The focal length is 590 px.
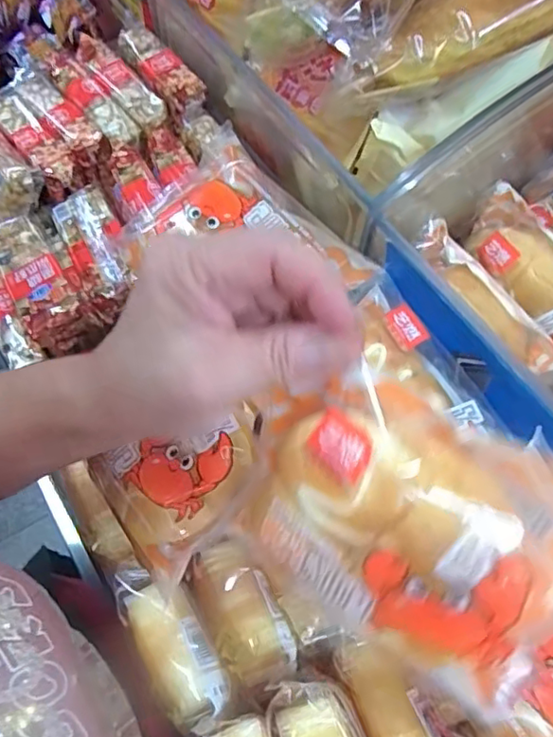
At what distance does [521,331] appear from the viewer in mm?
381

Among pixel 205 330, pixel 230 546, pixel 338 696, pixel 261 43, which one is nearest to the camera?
pixel 205 330

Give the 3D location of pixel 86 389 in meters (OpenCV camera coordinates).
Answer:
(-0.073, 0.009, 0.218)

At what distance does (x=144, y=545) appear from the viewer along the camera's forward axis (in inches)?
11.67

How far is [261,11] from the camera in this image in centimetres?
36.5

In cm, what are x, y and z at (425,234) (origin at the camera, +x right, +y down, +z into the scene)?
(9.2, -8.2, 39.1)

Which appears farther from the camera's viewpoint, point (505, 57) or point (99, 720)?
point (505, 57)

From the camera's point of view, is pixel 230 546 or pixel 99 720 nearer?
pixel 99 720

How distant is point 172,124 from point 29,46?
253mm

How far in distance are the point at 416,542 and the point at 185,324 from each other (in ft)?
0.349

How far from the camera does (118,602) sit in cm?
32.4

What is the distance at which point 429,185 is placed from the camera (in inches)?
14.62

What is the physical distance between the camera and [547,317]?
15.52 inches

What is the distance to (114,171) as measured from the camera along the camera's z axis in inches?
16.68

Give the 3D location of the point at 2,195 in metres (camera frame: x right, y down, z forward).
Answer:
(-0.204, -0.125, 0.432)

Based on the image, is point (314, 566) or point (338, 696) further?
point (338, 696)

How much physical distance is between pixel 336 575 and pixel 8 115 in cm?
42.9

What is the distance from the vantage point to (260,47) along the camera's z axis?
394 millimetres

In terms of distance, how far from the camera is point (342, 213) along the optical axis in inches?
17.01

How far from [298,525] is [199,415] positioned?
5.7 centimetres

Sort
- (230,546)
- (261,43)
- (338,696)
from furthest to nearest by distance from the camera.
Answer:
(261,43) > (230,546) > (338,696)

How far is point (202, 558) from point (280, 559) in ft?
0.403

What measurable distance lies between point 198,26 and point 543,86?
0.844ft
